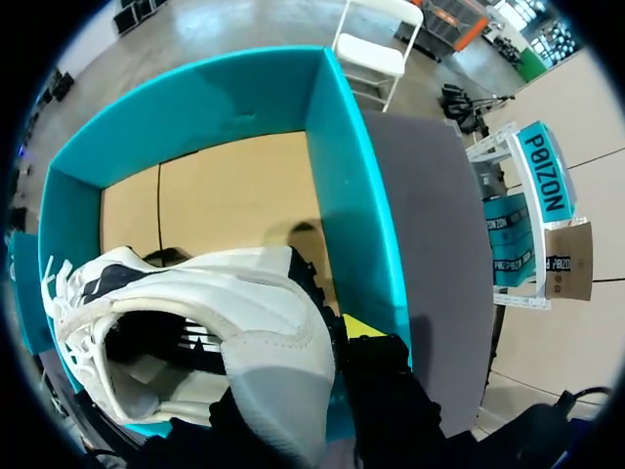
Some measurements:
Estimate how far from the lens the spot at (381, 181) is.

about 11.1 centimetres

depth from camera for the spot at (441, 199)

about 28.8 centimetres

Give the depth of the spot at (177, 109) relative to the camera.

about 13.1 centimetres

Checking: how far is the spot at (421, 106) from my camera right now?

about 130.8 centimetres

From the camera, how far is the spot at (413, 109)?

about 128.1 centimetres

